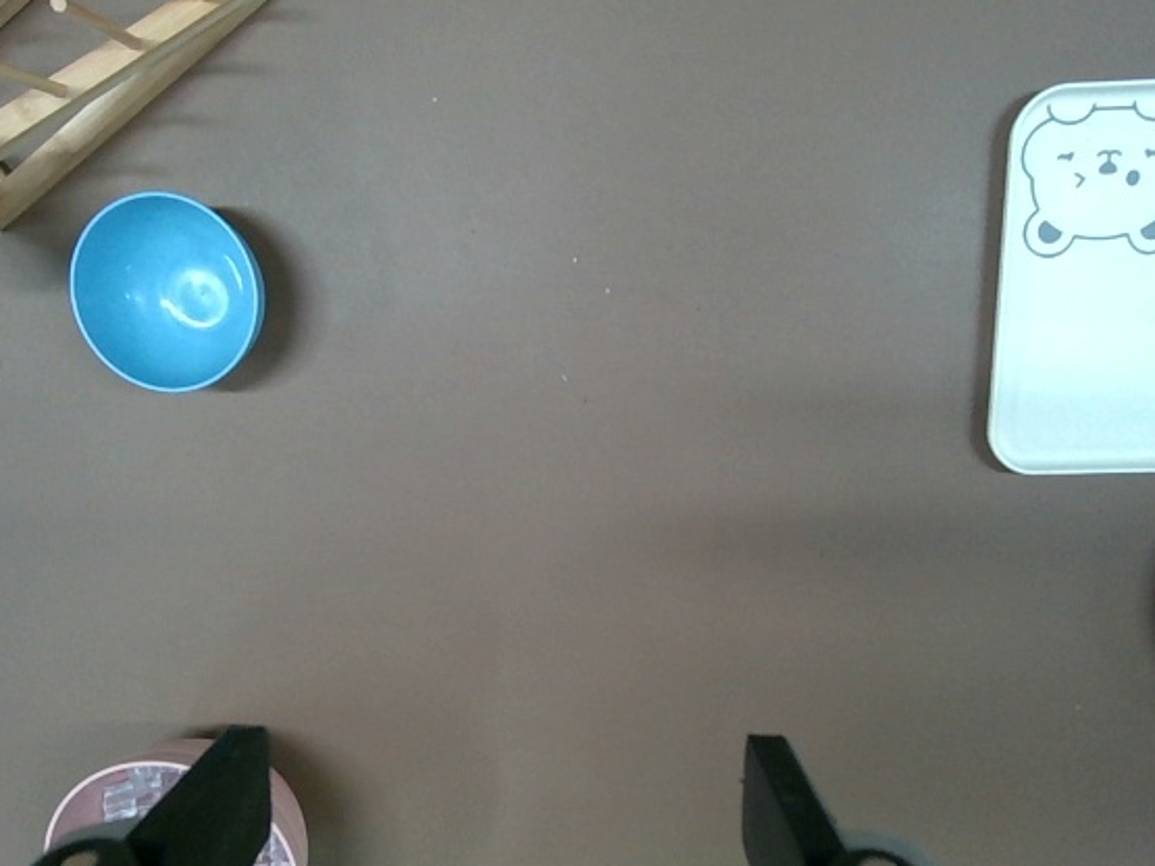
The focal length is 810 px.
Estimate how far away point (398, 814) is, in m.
0.68
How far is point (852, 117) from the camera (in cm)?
55.5
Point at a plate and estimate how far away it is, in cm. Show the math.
Position in the image: (1106, 334)
Opposite edges: (1104, 84), (1104, 471)
Size in the image = 471 - 84 = 387 px
Real size ~ 26.8 cm
Distance = focal length * real size / size in the image = 810 * 26.8 / 387 = 56.1 cm
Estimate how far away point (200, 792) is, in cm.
12.4
